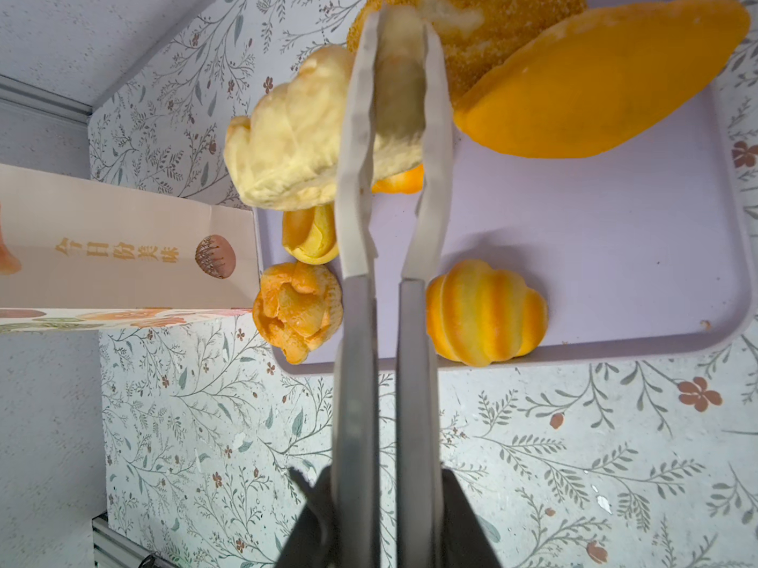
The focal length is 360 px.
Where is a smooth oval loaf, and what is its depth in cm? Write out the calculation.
Position in the image: (620, 63)
Edges: (572, 17), (639, 133)
Size in pixels = √((639 - 572)² + (133 - 17)²) = 134 px
Real size ≈ 6.9 cm
Depth = focal length · real size / size in pixels = 360 · 6.9 / 134 = 18.5 cm
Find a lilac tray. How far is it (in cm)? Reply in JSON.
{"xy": [620, 230], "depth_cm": 22.5}
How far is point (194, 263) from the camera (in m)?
0.356
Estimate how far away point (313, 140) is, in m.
0.134
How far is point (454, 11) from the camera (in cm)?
22.0
